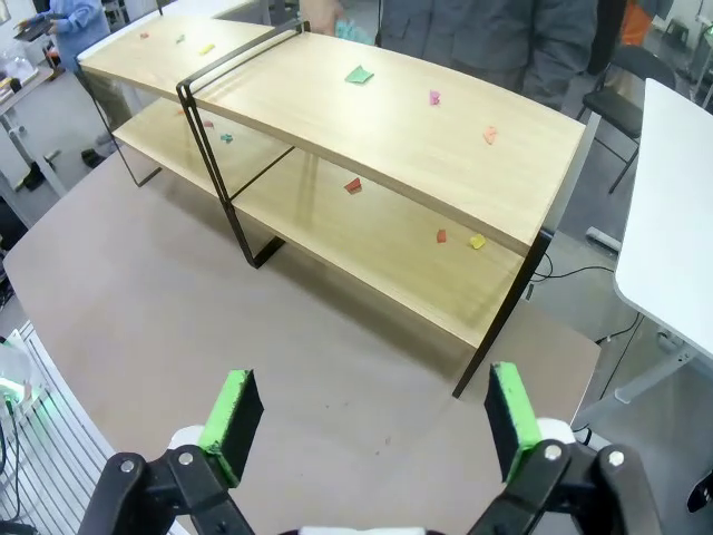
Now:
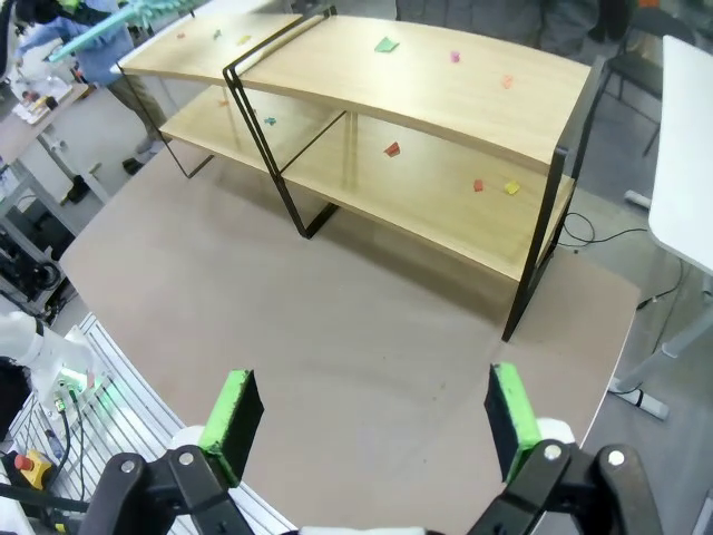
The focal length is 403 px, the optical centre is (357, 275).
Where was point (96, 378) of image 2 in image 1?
[33, 389]
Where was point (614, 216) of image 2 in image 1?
[574, 252]
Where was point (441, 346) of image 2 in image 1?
[388, 398]
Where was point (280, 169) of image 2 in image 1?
[230, 196]
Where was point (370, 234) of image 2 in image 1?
[322, 270]
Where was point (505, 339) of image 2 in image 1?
[455, 395]
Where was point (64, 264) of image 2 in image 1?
[7, 266]
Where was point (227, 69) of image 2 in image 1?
[182, 85]
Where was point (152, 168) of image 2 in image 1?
[103, 171]
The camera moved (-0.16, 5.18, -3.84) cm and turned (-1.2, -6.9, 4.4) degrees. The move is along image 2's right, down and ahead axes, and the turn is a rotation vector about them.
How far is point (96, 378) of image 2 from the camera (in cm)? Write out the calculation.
Match in image 1: (33, 389)
Lens distortion: too large to triangulate
Depth ≈ 81.5 cm
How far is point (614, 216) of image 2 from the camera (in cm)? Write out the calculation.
Match in image 1: (574, 252)
Lens distortion: too large to triangulate
Depth ≈ 167.8 cm
